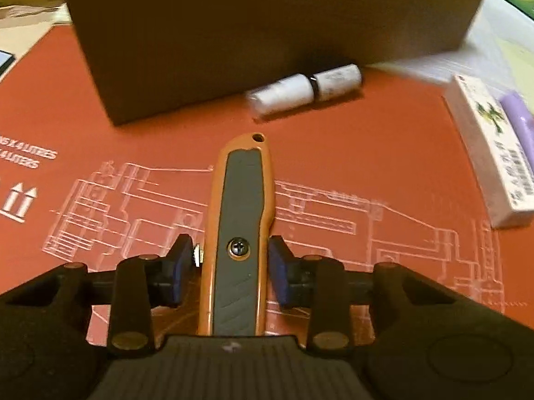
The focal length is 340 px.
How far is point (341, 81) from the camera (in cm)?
22.5
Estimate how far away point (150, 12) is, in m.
0.163
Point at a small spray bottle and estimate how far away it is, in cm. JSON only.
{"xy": [304, 91], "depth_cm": 22.1}
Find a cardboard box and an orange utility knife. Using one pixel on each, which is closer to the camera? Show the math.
Cardboard box: at (277, 19), depth ~ 19.3 cm
Orange utility knife: at (238, 231), depth ~ 14.9 cm
Comparison: 14.9 < 19.3
Closer: orange utility knife
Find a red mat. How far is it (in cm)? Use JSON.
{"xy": [378, 143], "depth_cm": 21.8}
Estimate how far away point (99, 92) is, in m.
0.196
